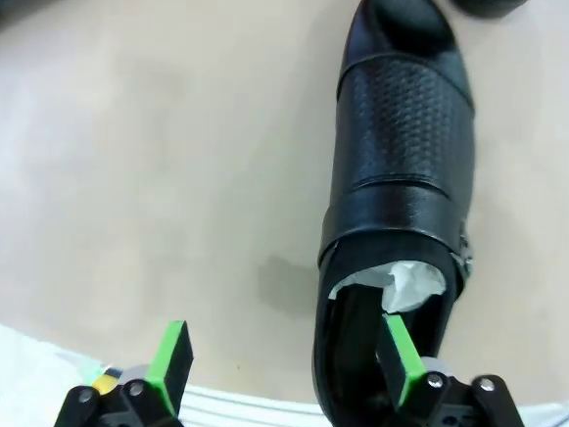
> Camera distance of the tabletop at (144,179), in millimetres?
The tabletop at (144,179) sits about 265 mm away.
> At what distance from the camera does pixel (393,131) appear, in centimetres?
The depth is 16.2 cm.
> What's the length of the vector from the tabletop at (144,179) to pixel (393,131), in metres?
About 0.192 m apart.
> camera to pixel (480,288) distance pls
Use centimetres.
That's 21.8 cm.
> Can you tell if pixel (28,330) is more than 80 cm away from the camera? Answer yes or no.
No
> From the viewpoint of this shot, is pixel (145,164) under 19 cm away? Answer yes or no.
No
